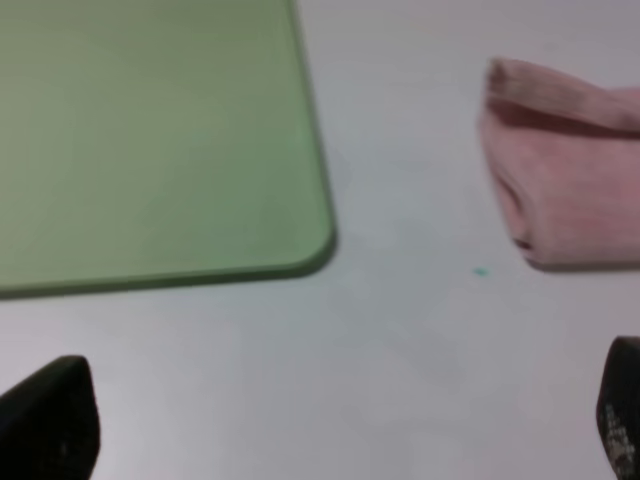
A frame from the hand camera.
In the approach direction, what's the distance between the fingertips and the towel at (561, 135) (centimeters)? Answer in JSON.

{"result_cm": 34.0}

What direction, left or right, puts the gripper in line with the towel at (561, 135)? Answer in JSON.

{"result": "right"}

